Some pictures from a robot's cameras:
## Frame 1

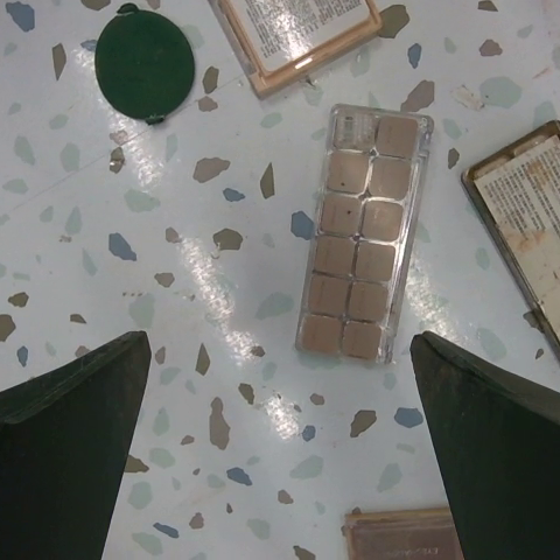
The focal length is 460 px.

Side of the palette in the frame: right.
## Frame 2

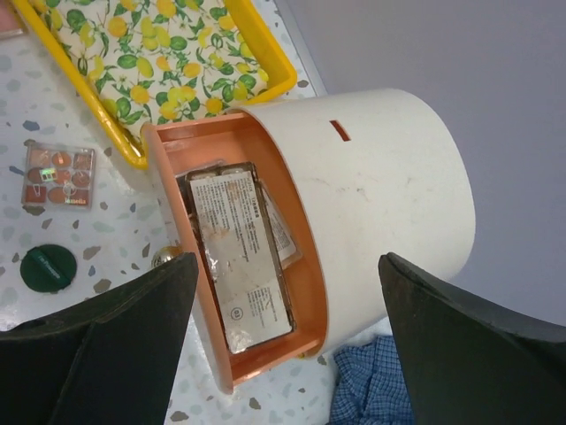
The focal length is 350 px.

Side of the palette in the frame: left.
